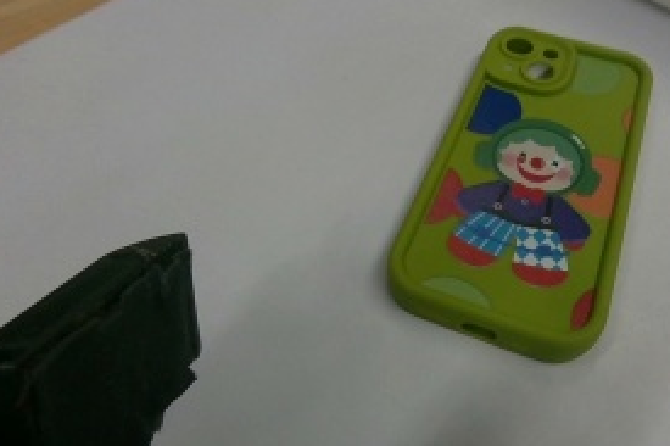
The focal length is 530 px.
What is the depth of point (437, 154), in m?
0.207
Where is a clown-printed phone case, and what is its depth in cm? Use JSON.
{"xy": [510, 237], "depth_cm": 18.8}
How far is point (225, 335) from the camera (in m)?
0.180
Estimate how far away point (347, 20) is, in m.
0.272
